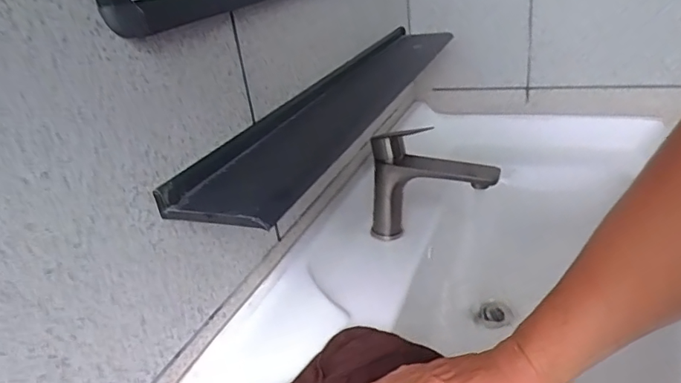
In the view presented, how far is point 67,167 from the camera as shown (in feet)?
1.095

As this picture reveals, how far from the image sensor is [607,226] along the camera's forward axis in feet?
1.321

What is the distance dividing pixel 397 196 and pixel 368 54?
9.22 inches

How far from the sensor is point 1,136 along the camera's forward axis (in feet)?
0.964

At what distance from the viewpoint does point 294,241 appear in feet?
2.053

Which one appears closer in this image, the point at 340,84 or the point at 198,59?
the point at 198,59

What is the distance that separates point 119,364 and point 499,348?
298 millimetres

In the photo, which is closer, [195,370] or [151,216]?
[151,216]

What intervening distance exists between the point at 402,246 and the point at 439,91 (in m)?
0.429

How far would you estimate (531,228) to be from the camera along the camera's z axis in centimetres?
83.7

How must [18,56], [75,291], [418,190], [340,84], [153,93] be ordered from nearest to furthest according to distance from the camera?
1. [18,56]
2. [75,291]
3. [153,93]
4. [340,84]
5. [418,190]

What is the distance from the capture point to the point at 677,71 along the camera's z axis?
880 mm

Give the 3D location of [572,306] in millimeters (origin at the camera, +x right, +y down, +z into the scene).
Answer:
(176, 87, 392)

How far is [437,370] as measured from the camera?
0.417m

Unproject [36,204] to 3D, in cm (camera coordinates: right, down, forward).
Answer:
(-18.6, 0.8, 31.7)

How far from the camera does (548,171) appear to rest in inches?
33.55

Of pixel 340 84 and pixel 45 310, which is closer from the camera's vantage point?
pixel 45 310

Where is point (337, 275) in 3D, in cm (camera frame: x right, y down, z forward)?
(-0.3, 11.1, 68.2)

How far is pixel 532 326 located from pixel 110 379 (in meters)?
0.326

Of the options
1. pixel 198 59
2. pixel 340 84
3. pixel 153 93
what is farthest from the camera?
pixel 340 84

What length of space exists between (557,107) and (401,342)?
25.11 inches

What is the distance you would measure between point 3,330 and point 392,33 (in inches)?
30.40

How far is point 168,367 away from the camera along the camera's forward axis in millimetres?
437
